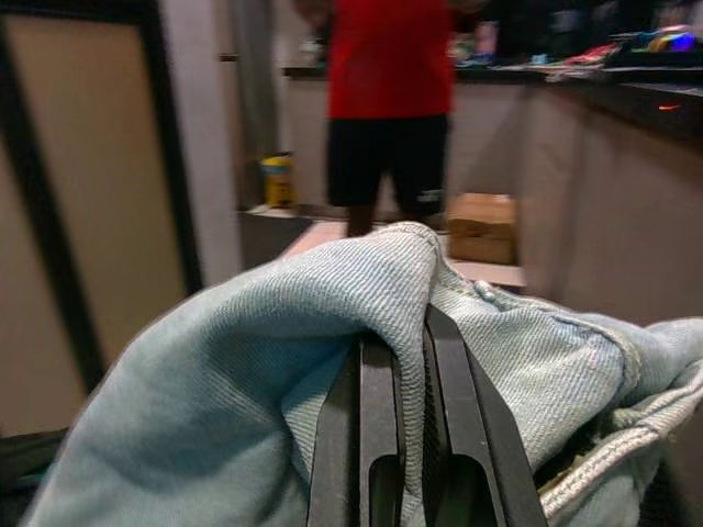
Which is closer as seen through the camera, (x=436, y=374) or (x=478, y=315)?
(x=436, y=374)

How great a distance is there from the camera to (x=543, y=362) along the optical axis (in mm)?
104

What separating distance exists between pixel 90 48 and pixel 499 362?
99.6cm

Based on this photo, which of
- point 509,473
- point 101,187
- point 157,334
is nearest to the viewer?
point 509,473

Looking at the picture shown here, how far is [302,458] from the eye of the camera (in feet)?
0.326

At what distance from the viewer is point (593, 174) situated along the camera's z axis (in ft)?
2.960

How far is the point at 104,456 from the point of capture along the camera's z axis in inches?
4.54

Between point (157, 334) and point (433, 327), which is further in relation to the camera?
point (157, 334)

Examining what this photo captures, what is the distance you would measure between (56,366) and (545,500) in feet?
3.349

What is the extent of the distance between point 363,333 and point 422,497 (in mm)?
31

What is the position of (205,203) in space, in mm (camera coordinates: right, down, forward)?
(-388, -146, 1164)

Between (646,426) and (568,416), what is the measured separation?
0.070 feet

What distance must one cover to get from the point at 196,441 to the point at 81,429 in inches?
1.60

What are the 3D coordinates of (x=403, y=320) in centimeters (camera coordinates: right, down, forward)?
(1.0, 1.1, 8.3)

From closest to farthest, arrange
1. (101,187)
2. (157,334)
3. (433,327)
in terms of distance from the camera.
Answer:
(433,327) < (157,334) < (101,187)

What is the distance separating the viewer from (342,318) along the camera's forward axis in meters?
0.085

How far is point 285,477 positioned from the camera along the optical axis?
10.8 cm

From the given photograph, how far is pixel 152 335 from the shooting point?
11.4cm

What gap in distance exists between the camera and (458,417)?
2.79 inches

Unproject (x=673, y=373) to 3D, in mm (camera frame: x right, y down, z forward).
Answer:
(82, 29, 112)

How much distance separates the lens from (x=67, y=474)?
0.119 meters

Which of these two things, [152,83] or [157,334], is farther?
[152,83]

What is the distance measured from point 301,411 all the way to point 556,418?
0.054 meters
